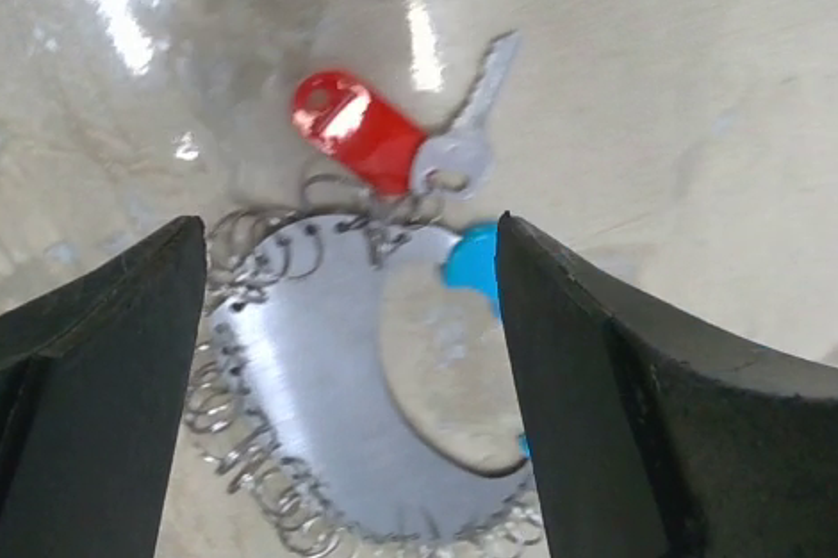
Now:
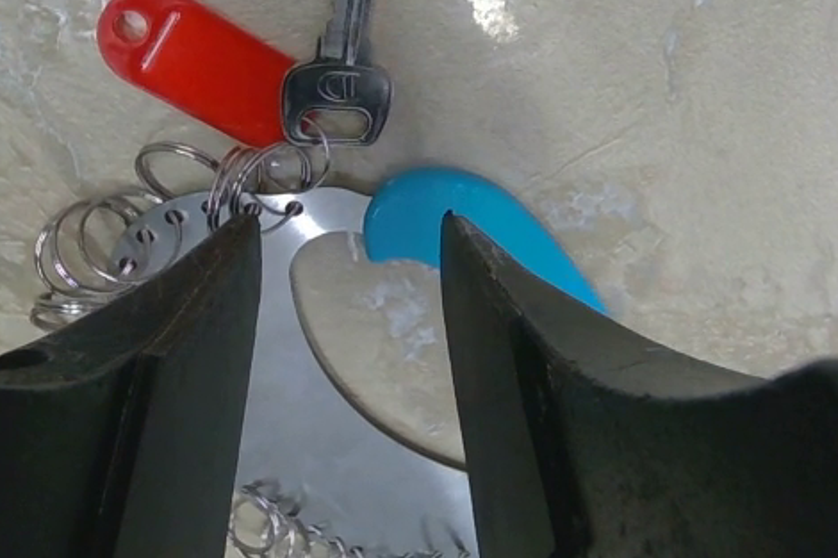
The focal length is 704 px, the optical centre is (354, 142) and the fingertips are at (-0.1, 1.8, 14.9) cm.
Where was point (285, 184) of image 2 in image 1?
[401, 219]
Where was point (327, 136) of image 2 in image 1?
[439, 189]
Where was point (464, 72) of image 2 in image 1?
[541, 159]
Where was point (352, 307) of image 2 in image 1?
[410, 321]
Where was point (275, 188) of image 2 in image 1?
[393, 221]
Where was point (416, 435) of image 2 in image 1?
[428, 430]
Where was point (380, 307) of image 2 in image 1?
[432, 323]
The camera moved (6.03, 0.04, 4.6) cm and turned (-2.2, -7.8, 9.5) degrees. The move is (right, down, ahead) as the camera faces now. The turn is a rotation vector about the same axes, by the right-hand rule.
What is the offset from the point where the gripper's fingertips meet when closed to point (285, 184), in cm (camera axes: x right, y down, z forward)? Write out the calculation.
Same point in image 1: (401, 219)
Lens distortion: small
With the camera's turn undone = (401, 219) rotated by (2.2, 7.8, -9.5) degrees = (508, 176)
Shift in x = 508 − 285 = 223 px
Pixels from centre = 508 − 354 = 154 px
Depth = (focal length × move right − pixels from centre × move ahead) ÷ shift = (704 × 6.03 − 154 × 4.6) ÷ 223 = (4245.12 − 708.4) ÷ 223 = 3536.72 ÷ 223 = 15.9 cm
Right of the camera = (x − centre x) × depth ÷ focal length = (285 − 354) × 15.9 ÷ 704 = -1.6 cm
Down from the camera = (y − centre y) × depth ÷ focal length = (184 − 142) × 15.9 ÷ 704 = 0.9 cm
Offset = (right, down, depth) − fingertips = (-1.6, 0.9, 15.9) − (-0.1, 1.8, 14.9) = (-1.5, -0.9, 1.0) cm
Is that point where the fingertips would close? maybe
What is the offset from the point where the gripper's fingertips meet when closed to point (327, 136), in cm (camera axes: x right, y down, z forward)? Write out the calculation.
Same point in image 1: (439, 189)
Lens distortion: small
With the camera's turn undone = (439, 189) rotated by (2.2, 7.8, -9.5) degrees = (542, 140)
Shift in x = 542 − 327 = 215 px
Pixels from centre = 542 − 354 = 188 px
Depth = (focal length × move right − pixels from centre × move ahead) ÷ shift = (704 × 6.03 − 188 × 4.6) ÷ 215 = (4245.12 − 864.8) ÷ 215 = 3380.32 ÷ 215 = 15.7 cm
Right of the camera = (x − centre x) × depth ÷ focal length = (327 − 354) × 15.7 ÷ 704 = -0.6 cm
Down from the camera = (y − centre y) × depth ÷ focal length = (136 − 142) × 15.7 ÷ 704 = -0.1 cm
Offset = (right, down, depth) − fingertips = (-0.6, -0.1, 15.7) − (-0.1, 1.8, 14.9) = (-0.5, -1.9, 0.8) cm
Is that point where the fingertips would close? no
